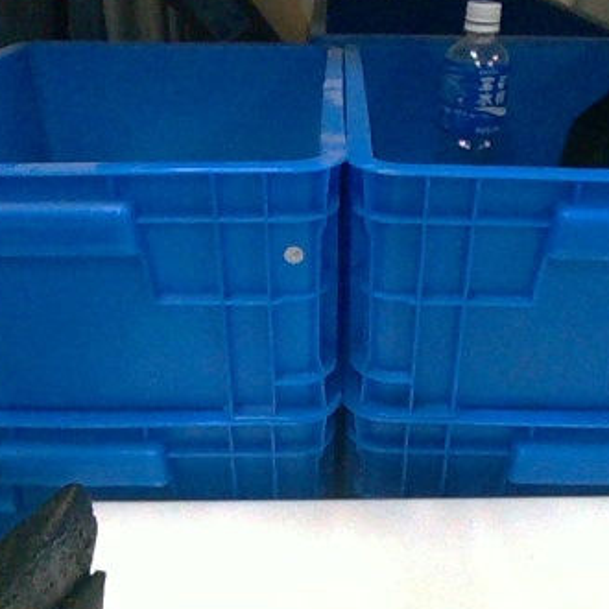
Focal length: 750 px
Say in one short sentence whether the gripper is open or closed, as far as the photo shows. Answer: Only one dark finger-like part is clearly visible at the lower left edge, so it can't be told for certain whether the gripper is open or closed.
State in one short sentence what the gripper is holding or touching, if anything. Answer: The gripper doesn't appear to be holding anything in the visible part of the photo.
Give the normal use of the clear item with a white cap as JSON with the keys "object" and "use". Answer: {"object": "plastic bottle", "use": "holding a drink"}
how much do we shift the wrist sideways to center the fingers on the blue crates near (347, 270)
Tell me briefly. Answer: For the blue crates near (347, 270): 0.4 cm to the left.
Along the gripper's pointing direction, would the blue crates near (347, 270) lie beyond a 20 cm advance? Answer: yes
